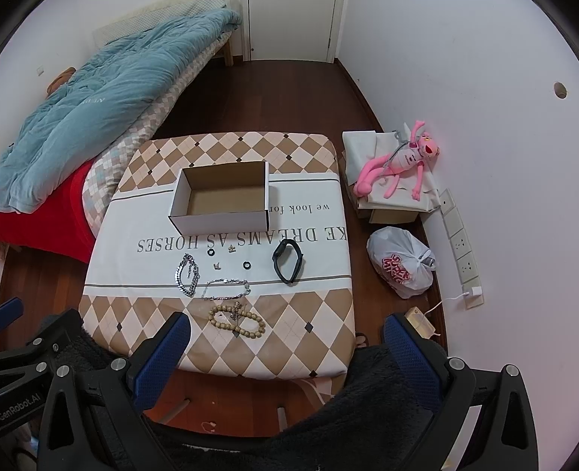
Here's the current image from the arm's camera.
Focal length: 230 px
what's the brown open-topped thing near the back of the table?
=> an empty cardboard box
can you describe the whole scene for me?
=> a small table with a diamond-patterned cover stands in a bedroom with a dark wooden floor, holding a box and several bracelet-like items. a bed with blue bedding is on the left, and a pink plush toy and a tied bag are by the wall on the right. two dark grippers with blue pads reach in from the bottom corners.
Compared with the white plastic bag at pixel (401,261), is the clothed table at pixel (308,293) farther from the camera? Answer yes or no.
=> No.
What's the depth of pixel (244,51) in this frame?
=> 70.7 inches.
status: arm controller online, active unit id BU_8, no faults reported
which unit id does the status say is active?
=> the active unit id is BU_8.
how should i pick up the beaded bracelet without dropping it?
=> pinch one side of the loop gently from above and lift it slowly, since it's flexible and can slide.
